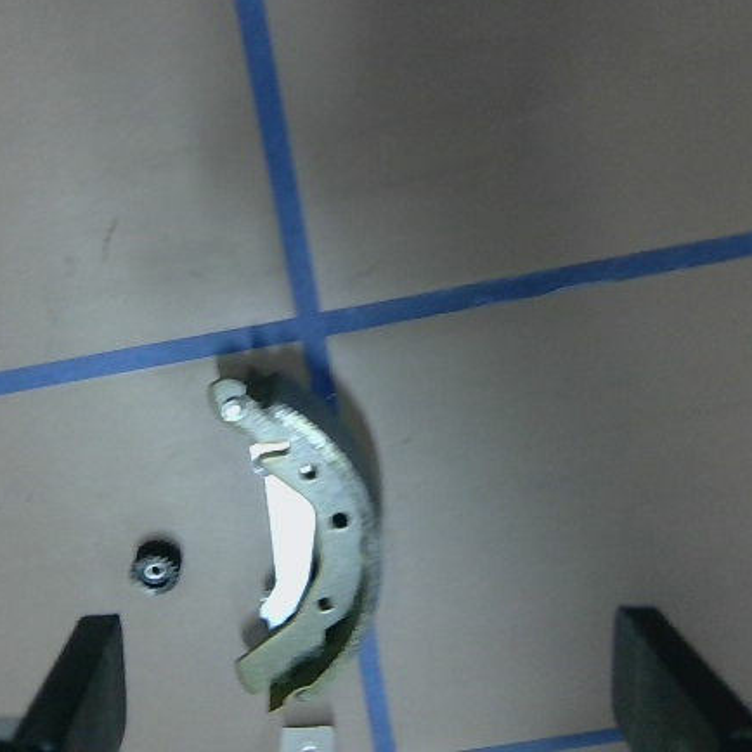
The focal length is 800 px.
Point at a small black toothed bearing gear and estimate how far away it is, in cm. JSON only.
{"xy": [155, 570], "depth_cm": 35.1}
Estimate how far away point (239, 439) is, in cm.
33.9
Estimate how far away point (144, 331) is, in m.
0.325
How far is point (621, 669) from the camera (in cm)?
14.2
